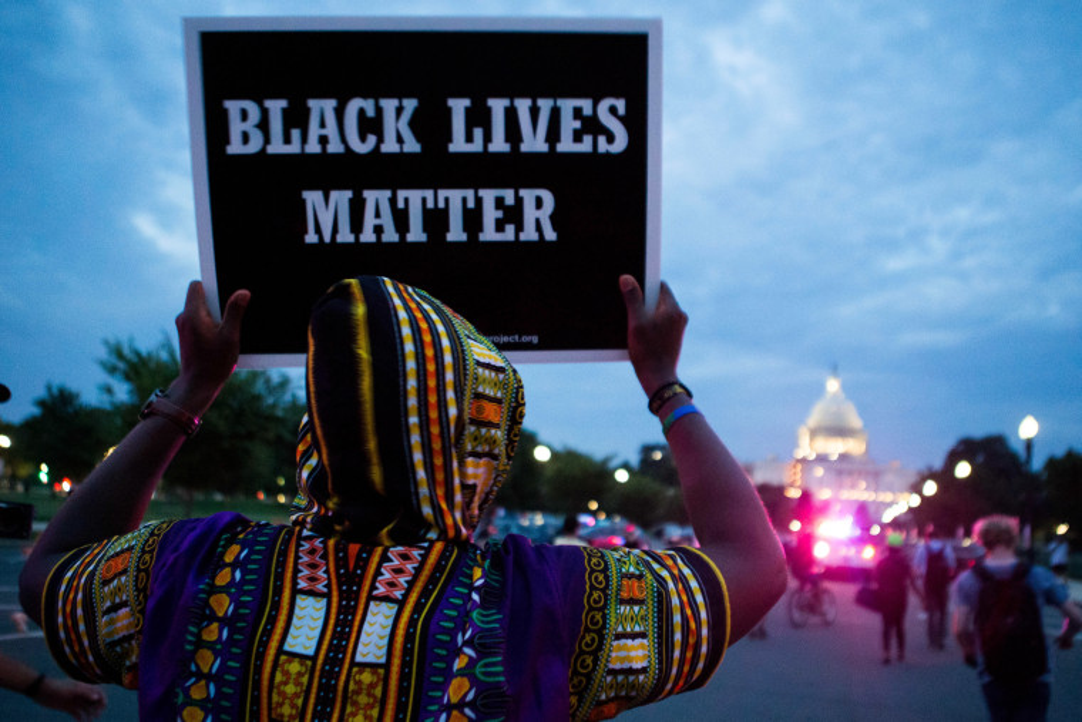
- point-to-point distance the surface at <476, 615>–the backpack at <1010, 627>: 2.77 m
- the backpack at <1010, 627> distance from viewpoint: 3.41 m
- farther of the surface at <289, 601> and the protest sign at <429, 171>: the protest sign at <429, 171>
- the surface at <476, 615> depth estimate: 1.22 m
